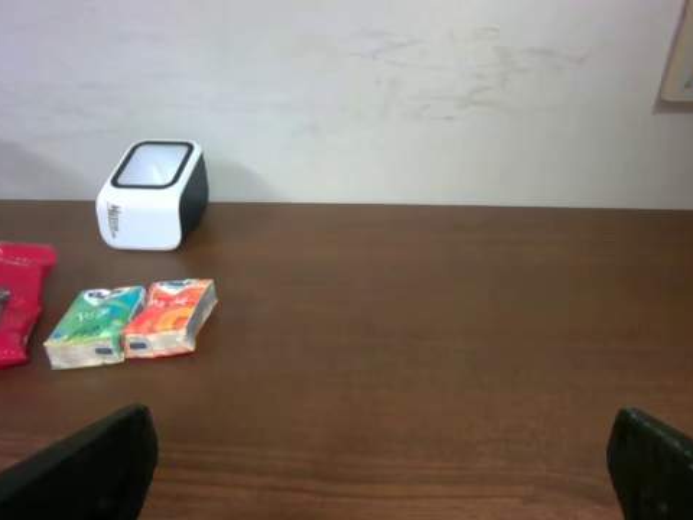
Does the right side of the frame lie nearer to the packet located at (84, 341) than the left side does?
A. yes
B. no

B

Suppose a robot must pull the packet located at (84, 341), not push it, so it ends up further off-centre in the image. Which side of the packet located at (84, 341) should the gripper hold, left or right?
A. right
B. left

B

